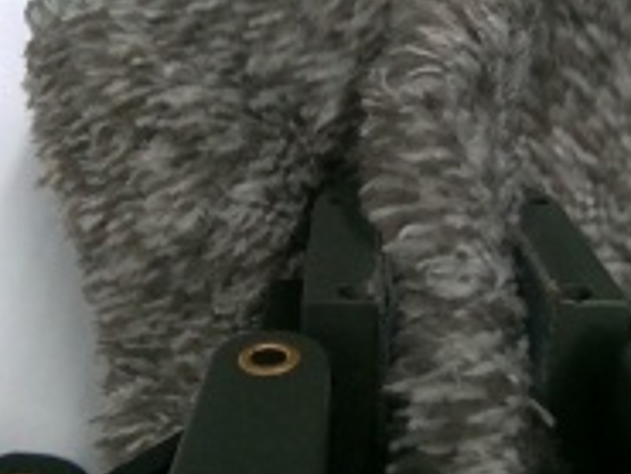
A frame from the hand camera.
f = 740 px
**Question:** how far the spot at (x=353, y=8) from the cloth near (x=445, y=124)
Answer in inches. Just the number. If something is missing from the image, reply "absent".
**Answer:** 0.9

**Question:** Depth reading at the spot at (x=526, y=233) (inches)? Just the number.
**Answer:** 3.4

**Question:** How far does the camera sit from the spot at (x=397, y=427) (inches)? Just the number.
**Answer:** 3.0

